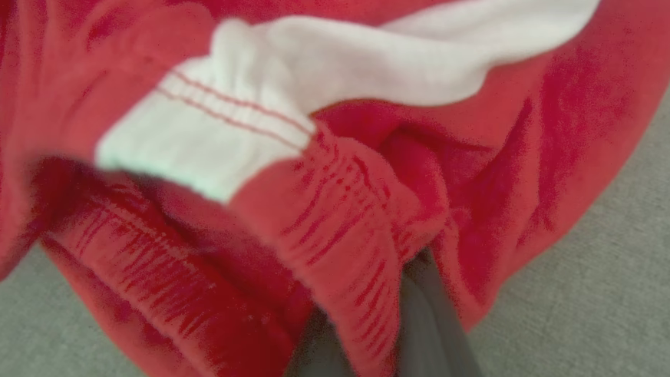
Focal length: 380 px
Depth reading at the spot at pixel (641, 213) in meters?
0.11 meters.
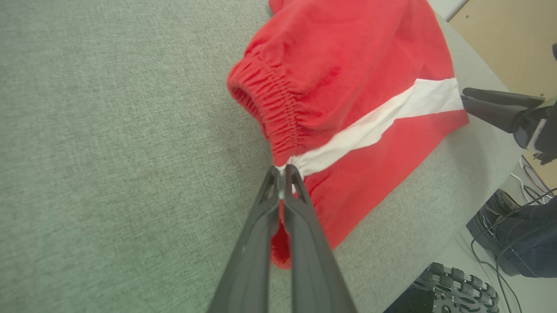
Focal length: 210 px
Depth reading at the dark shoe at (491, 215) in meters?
0.70 meters.
